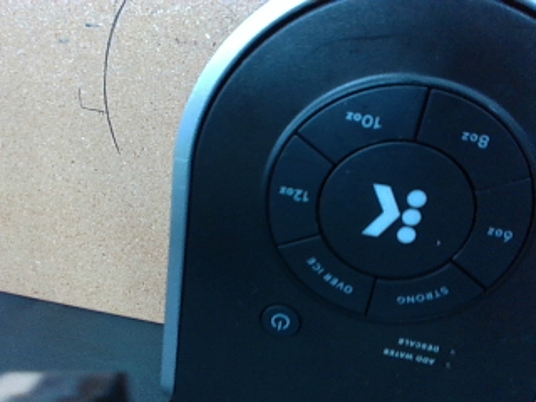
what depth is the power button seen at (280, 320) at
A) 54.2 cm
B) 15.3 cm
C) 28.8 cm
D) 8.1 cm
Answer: B) 15.3 cm
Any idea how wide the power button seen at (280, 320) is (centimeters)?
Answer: 1.1 cm.
